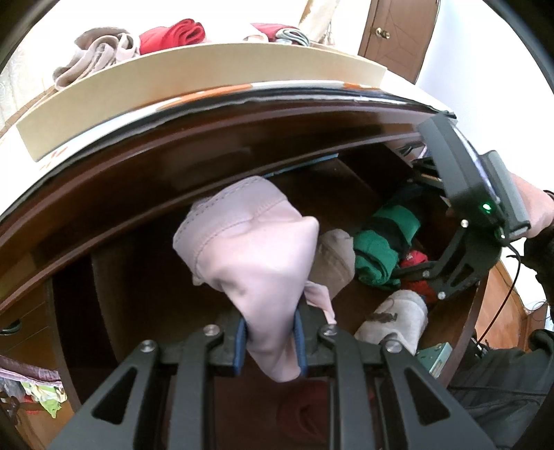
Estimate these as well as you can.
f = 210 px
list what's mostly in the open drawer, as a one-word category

clothes

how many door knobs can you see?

one

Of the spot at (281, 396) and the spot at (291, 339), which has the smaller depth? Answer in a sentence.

Comparing the spot at (281, 396) with the spot at (291, 339), the nearer to the camera is the spot at (291, 339).

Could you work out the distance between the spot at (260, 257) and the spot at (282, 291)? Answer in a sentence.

Measured in 3D, the distance from the spot at (260, 257) to the spot at (282, 291) is 0.7 inches.

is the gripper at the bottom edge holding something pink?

yes

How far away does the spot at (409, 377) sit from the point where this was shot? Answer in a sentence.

The depth of the spot at (409, 377) is 1.9 inches.

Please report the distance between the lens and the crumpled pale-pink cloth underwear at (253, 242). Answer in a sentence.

The crumpled pale-pink cloth underwear at (253, 242) lies at roughly 3.6 inches from the camera.

